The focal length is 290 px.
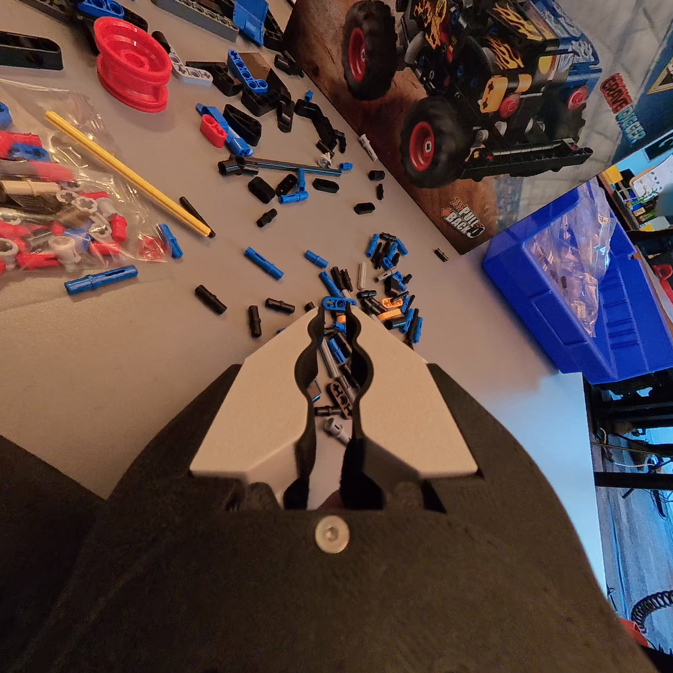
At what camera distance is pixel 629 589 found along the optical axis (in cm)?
179.3

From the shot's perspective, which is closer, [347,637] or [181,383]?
[347,637]

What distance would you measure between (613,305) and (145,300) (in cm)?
55.8

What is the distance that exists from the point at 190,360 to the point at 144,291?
36mm

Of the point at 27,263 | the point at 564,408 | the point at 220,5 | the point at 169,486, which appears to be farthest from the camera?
the point at 564,408

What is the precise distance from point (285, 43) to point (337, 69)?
0.167 feet

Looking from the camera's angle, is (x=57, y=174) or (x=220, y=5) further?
(x=220, y=5)

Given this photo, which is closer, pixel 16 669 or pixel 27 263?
pixel 16 669

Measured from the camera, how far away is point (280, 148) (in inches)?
8.10

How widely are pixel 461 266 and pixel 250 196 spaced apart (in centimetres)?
23.5

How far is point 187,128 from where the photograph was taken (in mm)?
164

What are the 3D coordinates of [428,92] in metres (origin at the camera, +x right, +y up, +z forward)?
(0.075, 0.198, 0.233)

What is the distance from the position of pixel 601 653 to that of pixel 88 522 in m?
0.121

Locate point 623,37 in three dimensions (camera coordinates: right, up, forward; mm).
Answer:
(178, 186, 179)

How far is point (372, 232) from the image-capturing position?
0.238m

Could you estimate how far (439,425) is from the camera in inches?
2.91

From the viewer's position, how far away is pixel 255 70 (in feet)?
0.696

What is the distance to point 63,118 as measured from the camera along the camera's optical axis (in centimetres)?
12.3

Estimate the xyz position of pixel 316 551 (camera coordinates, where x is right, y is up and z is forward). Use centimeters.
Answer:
(-0.3, -3.6, 4.7)

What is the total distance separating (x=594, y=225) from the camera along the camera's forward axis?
32.3 centimetres

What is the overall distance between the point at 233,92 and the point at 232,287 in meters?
0.146

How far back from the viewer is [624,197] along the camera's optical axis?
134.57 inches

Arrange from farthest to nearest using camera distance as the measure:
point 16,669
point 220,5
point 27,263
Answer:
1. point 220,5
2. point 27,263
3. point 16,669
